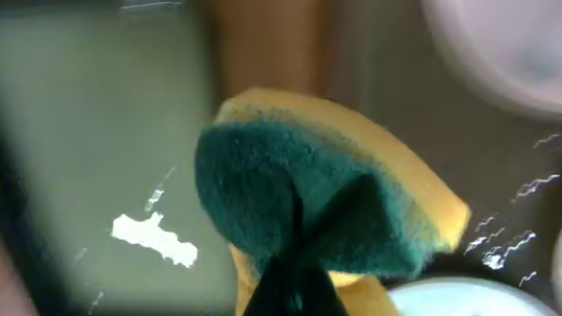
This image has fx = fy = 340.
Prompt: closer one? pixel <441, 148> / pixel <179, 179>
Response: pixel <441, 148>

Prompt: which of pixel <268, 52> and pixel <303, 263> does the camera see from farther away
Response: pixel <268, 52>

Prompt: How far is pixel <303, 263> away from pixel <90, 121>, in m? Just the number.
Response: 0.220

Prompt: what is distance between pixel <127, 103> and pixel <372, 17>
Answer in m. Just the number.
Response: 0.170

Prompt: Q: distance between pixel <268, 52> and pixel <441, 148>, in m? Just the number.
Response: 0.129

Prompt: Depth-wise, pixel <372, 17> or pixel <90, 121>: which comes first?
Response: pixel <372, 17>

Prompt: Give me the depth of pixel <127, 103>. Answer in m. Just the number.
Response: 0.236

